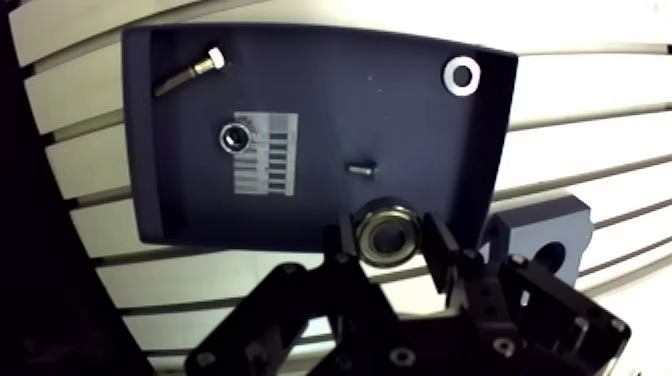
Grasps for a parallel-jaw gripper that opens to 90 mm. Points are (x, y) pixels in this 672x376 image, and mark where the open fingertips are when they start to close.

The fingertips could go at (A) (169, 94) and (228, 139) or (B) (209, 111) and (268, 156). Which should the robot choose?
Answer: B

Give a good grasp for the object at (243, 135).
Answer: [[209, 116], [268, 151]]

